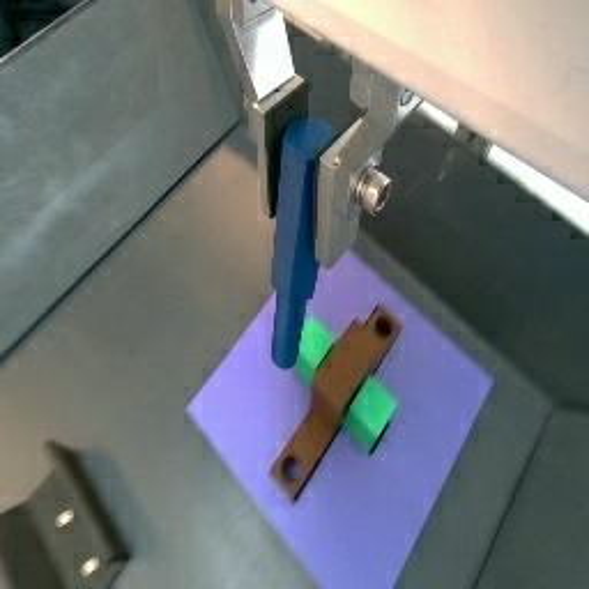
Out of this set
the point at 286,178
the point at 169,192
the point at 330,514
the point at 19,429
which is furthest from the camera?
the point at 169,192

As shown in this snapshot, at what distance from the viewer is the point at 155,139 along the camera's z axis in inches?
21.01

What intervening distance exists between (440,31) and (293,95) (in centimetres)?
7.5

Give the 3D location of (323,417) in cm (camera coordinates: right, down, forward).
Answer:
(3.4, 8.9, 34.5)

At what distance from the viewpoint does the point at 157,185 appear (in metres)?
0.54

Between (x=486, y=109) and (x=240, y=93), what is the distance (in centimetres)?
56.8

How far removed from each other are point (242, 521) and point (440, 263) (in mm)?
327

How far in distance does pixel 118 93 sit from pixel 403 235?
0.42m

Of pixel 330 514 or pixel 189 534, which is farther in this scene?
pixel 189 534

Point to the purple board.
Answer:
[426,438]

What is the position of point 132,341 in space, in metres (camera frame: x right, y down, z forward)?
(-0.203, 0.047, 0.466)

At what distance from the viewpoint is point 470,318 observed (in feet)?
1.47

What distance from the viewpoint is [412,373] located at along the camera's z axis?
0.38 meters

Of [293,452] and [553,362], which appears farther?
[553,362]

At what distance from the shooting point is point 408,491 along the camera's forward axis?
0.34 meters

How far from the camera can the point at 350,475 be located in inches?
13.73

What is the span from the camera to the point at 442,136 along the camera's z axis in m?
0.38

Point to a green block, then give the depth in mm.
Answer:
(369, 410), 316 mm

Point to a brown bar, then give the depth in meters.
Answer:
[341, 403], 0.295 meters

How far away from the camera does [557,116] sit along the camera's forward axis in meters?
0.05
